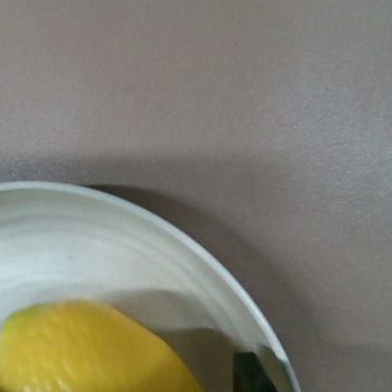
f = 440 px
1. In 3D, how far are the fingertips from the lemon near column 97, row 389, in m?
around 0.038 meters
